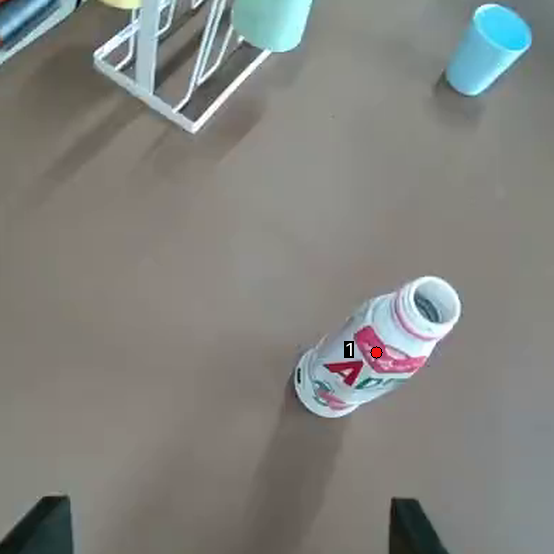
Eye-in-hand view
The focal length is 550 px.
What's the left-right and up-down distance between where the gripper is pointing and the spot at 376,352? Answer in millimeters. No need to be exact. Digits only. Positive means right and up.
+81, +8
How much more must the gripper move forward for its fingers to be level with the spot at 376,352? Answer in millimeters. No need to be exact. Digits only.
220
